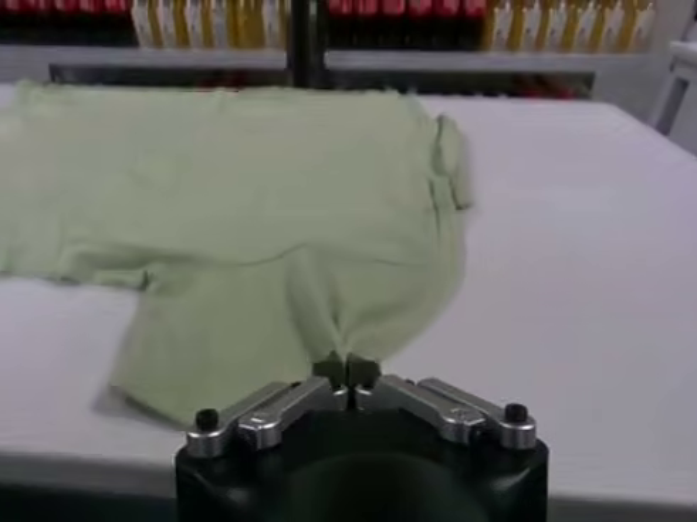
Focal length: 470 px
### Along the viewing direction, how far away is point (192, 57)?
Roughly 127.9 centimeters.

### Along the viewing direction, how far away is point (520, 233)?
Roughly 36.2 centimeters.

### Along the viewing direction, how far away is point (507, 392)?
Roughly 23.4 centimeters.

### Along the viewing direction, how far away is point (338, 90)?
Roughly 153.0 centimeters.

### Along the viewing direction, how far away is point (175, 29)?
Roughly 127.4 centimeters.

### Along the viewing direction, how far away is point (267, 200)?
Roughly 39.2 centimeters.

